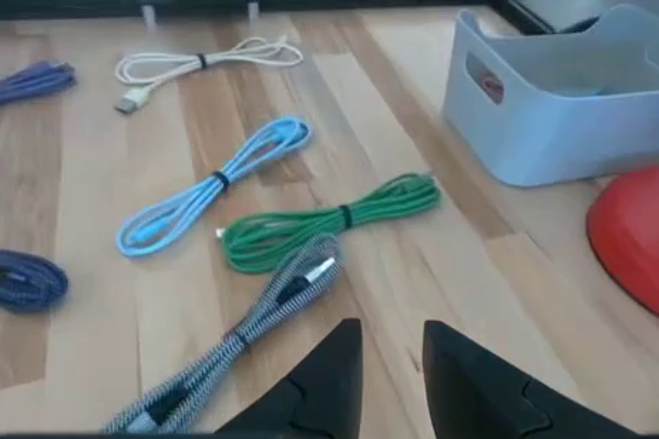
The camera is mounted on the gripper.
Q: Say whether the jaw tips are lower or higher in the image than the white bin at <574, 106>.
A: lower
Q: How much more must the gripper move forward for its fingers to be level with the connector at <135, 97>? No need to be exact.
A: approximately 0.31 m
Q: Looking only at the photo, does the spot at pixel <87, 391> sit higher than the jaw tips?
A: no
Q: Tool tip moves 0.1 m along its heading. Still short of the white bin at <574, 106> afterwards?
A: yes
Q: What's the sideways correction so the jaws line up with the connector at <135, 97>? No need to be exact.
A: 0.19 m left
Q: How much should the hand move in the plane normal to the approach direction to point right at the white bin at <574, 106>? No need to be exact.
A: 0.13 m right; 0.04 m up
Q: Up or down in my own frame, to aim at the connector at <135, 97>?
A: up
